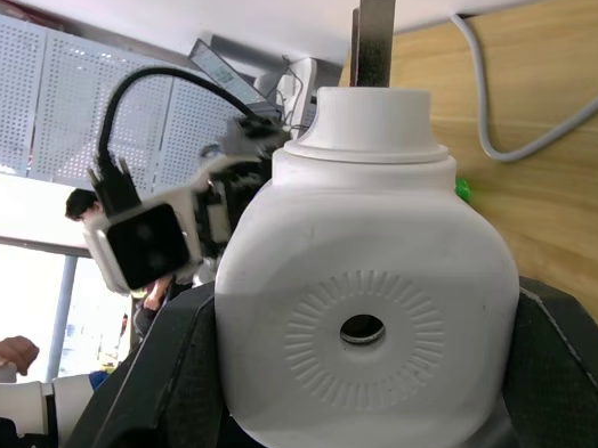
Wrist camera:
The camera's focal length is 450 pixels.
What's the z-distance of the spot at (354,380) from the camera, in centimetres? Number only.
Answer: 8.4
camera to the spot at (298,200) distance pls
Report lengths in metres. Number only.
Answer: 0.078
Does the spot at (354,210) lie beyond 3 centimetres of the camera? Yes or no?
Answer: Yes.
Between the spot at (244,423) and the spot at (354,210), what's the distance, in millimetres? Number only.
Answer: 49
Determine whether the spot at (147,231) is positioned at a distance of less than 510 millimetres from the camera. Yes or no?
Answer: Yes.
